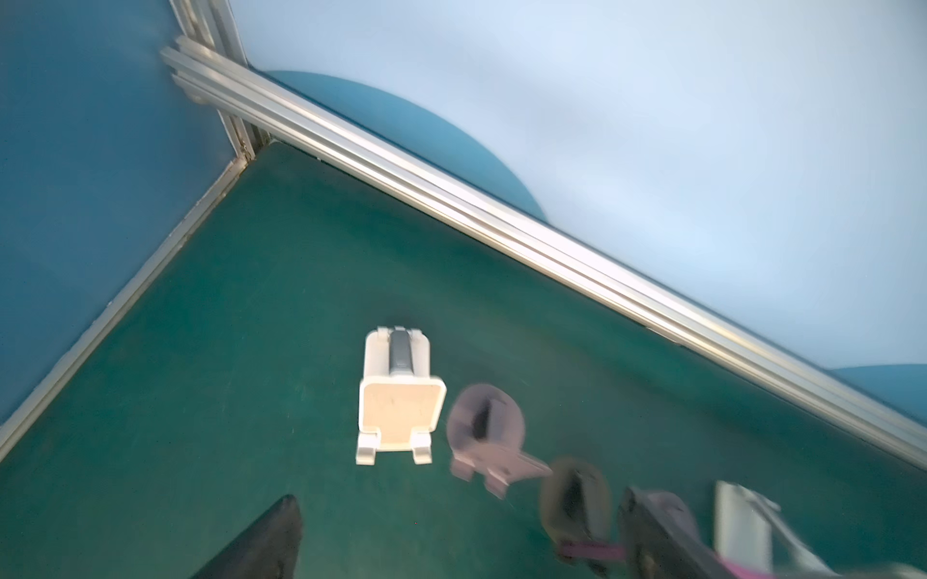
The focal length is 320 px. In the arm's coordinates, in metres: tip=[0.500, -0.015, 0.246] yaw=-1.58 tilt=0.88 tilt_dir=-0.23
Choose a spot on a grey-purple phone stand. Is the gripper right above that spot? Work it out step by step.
Grey-purple phone stand: at (484, 419)
Spot straight below the gripper: (389, 478)
Error right in the picture ≈ 0.095 m
Error up in the picture ≈ 0.052 m
Picture right, in the arm's axes = (cos(yaw), sin(yaw)) = (cos(-1.58), sin(-1.58)) = (-0.009, -1.000)
Picture up, in the arm's axes = (-sin(yaw), cos(yaw)) = (1.000, -0.009)
Move = error right × picture right + error up × picture up = 0.095 × (-0.009, -1.000) + 0.052 × (1.000, -0.009) = (0.051, -0.095) m
New position = tip + move = (0.500, -0.015) + (0.051, -0.095) = (0.551, -0.110) m
Distance to move = √(0.051² + (-0.095)²) = 0.108 m
Lined up (within 0.02 m)? 0.108 ≥ 0.02, so no
